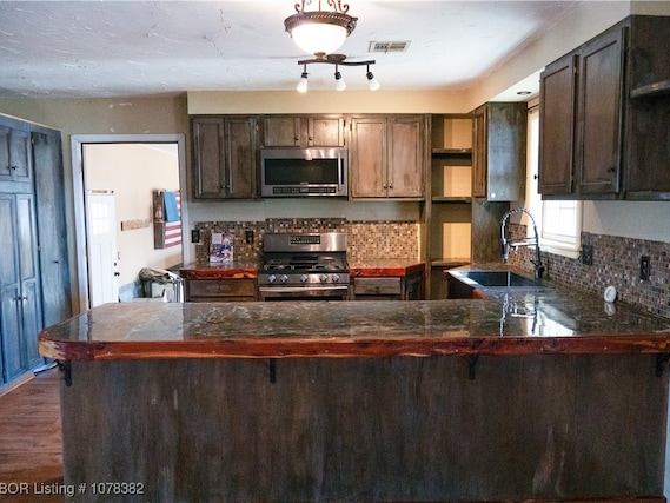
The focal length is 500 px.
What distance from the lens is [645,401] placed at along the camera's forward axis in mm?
2170

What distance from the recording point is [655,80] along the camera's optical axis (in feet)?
6.86

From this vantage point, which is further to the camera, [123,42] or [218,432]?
[123,42]

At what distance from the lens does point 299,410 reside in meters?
2.17

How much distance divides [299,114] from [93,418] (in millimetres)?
3137

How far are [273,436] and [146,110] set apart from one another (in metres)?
3.73

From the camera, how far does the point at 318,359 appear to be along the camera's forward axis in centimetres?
215

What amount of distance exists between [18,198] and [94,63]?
4.39 ft

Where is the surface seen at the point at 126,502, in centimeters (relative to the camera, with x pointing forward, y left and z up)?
(219, 91, -109)

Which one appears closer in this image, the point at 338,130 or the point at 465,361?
the point at 465,361

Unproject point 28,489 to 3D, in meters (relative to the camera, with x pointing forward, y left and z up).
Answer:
(2.60, 1.58, -1.23)

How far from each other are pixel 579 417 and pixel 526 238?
196 cm

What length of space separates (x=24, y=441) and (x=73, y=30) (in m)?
2.50

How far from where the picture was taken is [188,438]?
7.12 ft

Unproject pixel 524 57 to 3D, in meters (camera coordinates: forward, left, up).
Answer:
(3.27, -1.24, 1.27)

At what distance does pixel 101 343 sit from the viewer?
194cm

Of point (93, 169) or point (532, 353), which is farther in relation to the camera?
point (93, 169)

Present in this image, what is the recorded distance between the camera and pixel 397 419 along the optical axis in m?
2.19

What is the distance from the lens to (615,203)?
103 inches

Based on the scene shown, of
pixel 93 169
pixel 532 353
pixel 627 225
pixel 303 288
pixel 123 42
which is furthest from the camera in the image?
pixel 93 169

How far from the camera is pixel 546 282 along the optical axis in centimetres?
335

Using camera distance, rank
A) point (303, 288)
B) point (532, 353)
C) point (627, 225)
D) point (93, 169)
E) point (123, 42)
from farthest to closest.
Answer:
point (93, 169) → point (303, 288) → point (123, 42) → point (627, 225) → point (532, 353)

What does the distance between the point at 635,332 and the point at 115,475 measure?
225 centimetres
